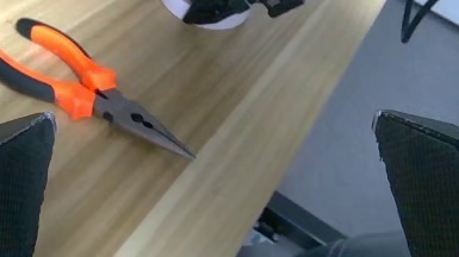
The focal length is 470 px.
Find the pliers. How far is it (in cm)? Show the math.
Pixel: (97, 96)
Edge pixels: (75, 119), (101, 65)
Size in pixels = sqrt((101 - 75)**2 + (119 - 65)**2) = 60 px
True size ~ 4.2 cm
Distance = focal length * true size / size in pixels = 470 * 4.2 / 60 = 32.9 cm
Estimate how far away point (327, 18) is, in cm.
48.2
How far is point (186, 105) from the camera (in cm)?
35.0
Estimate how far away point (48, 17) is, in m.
0.374
